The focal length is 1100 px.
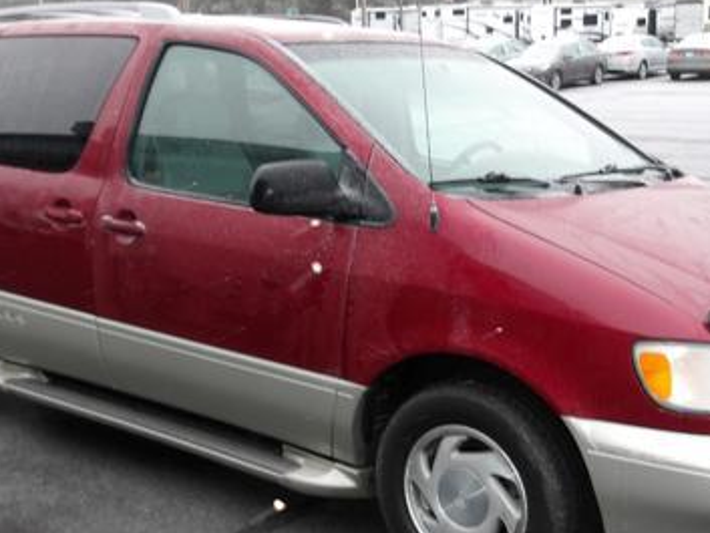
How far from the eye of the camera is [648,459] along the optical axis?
2.83 metres

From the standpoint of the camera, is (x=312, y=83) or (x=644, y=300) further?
(x=312, y=83)

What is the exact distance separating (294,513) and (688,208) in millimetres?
1761

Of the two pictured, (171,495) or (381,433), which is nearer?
(381,433)

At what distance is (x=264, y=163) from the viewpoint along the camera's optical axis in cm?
364

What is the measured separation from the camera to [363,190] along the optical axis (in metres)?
3.37

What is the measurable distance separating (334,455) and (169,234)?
973 millimetres

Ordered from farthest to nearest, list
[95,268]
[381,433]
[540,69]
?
[540,69] → [95,268] → [381,433]

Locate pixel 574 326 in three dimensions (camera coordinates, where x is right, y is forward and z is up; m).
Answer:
(0.59, 2.93, -0.16)

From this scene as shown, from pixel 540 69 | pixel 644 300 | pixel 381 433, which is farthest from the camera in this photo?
pixel 540 69

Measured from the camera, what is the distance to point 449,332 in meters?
3.15

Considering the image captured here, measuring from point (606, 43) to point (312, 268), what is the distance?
35.8 m

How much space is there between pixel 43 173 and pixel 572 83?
29492mm

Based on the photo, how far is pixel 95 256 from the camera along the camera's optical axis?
13.5ft

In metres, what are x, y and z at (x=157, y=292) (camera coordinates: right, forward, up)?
(-0.70, 3.90, -0.09)

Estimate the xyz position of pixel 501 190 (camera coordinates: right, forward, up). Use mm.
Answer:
(465, 3482, 241)

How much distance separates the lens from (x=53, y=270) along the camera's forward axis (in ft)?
14.1

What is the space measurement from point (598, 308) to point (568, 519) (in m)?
0.61

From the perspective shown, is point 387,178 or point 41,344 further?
point 41,344

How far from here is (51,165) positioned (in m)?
4.33

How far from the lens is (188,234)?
12.4 feet

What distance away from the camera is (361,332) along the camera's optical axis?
3349 mm

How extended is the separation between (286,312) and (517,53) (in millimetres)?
29108
